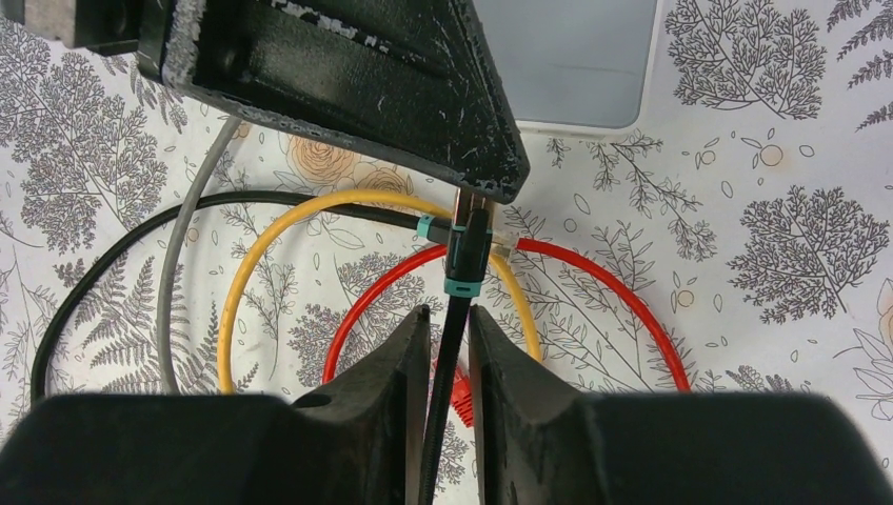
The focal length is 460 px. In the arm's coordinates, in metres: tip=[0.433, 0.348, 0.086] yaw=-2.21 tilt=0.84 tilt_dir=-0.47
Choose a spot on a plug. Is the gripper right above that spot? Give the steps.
Plug: at (469, 254)
Where the gripper would land: (448, 313)
Offset right in the image ≈ 0.010 m
Offset up in the image ≈ 0.020 m
Image right, in the arm's axes = (cos(yaw), sin(yaw)) = (cos(-2.21), sin(-2.21)) = (-0.597, -0.803)
Image up, in the arm's axes = (-sin(yaw), cos(yaw)) = (0.803, -0.597)
Move = offset right · image right + offset up · image up = 0.010 · (-0.597, -0.803) + 0.020 · (0.803, -0.597) = (0.010, -0.020) m
Target = tip + move = (0.433, 0.348) + (0.010, -0.020) = (0.443, 0.328) m
Distance to move = √(0.010² + (-0.020)²) = 0.022 m
Lined up (within 0.02 m)? 0.022 ≥ 0.02, so no
